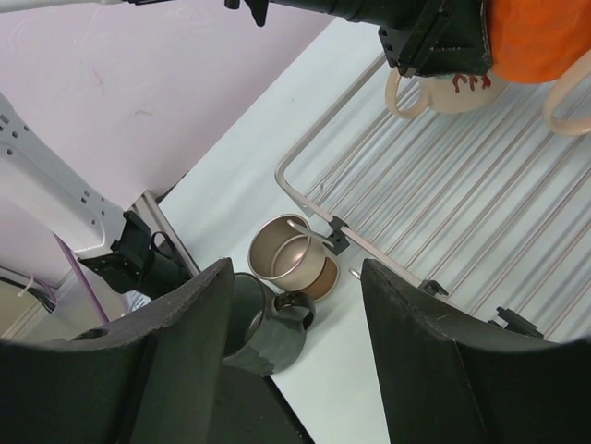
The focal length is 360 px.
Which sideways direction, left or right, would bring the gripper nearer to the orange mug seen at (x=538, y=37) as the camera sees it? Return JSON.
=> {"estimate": "right"}
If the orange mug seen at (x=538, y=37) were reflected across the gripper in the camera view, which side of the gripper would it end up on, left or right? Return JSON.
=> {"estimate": "left"}
